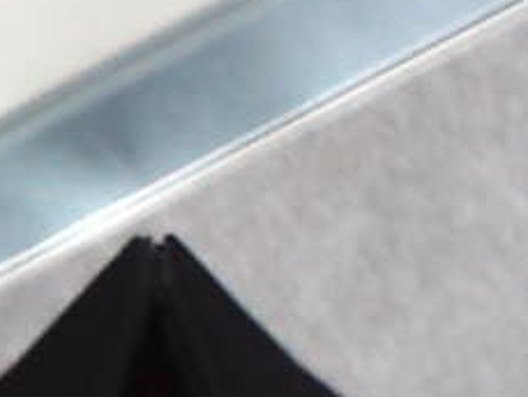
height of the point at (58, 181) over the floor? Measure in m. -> 0.050 m
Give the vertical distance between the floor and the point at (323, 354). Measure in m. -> 0.000 m
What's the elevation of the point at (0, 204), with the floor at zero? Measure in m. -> 0.050 m
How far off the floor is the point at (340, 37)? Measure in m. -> 0.050 m
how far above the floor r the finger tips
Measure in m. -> 0.085 m
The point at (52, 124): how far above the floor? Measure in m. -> 0.049 m
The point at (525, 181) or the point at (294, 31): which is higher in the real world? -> the point at (294, 31)
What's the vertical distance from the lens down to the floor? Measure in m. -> 0.202 m
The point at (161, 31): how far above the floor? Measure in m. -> 0.048 m
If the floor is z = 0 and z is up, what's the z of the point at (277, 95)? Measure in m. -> 0.050 m
